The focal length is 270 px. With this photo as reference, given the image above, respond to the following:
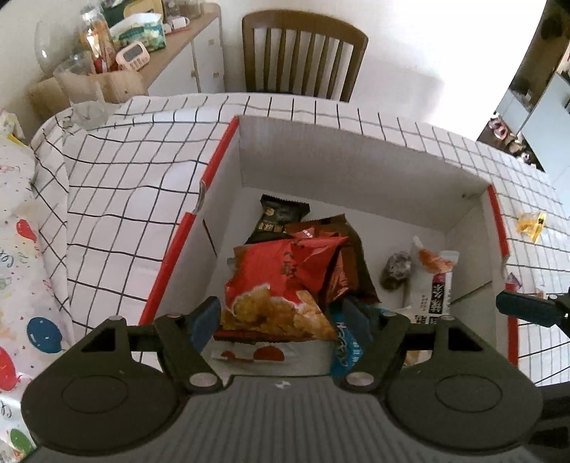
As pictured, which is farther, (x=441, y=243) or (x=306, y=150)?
(x=441, y=243)

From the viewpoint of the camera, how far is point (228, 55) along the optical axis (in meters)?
0.839

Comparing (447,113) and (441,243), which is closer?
(441,243)

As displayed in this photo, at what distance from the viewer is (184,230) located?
0.170 metres

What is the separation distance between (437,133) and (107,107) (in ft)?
2.005

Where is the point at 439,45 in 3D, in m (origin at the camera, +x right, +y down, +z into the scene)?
(0.602, -0.734, 0.681)

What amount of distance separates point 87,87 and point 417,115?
1.216 m

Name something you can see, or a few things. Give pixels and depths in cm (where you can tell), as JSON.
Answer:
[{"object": "wooden chair", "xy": [306, 24], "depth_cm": 68.9}, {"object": "balloon-print bag", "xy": [21, 249]}, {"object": "red chip bag", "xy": [274, 285], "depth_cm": 16.3}, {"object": "yellow candy wrapper", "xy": [531, 224]}]

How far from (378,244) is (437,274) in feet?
0.266

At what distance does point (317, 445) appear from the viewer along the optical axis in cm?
3.9

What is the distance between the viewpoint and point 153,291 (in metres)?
0.146

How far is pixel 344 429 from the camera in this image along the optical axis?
0.139 feet

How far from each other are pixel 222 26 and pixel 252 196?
0.857 m

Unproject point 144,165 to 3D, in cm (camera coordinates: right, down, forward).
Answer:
(-19.0, -10.0, 32.4)

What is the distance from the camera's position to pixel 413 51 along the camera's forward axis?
74.1cm

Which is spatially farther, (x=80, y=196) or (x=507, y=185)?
(x=507, y=185)

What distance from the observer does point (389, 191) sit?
266 mm

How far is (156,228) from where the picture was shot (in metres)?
0.279
